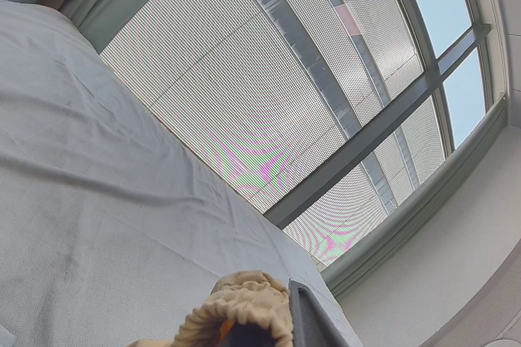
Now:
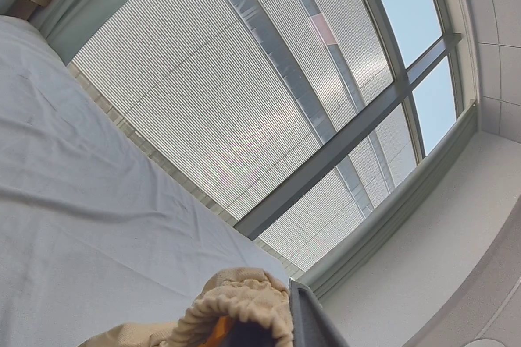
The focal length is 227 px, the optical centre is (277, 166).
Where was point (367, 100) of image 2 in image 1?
[393, 93]
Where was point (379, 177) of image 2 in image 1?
[403, 171]
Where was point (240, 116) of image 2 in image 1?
[269, 107]
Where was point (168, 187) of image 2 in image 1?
[199, 176]
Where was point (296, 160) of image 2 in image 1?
[322, 151]
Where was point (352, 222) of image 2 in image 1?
[376, 218]
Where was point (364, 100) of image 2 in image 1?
[389, 93]
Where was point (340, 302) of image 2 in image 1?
[364, 297]
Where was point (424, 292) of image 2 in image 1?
[447, 287]
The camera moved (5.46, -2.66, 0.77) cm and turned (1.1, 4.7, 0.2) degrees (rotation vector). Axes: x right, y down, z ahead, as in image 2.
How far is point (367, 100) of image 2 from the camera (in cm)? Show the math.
Same point in image 1: (393, 93)
Lens distortion: too large to triangulate
Depth ≈ 160.9 cm
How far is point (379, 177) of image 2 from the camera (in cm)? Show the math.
Same point in image 1: (403, 171)
Lens distortion: too large to triangulate
Depth ≈ 186.9 cm
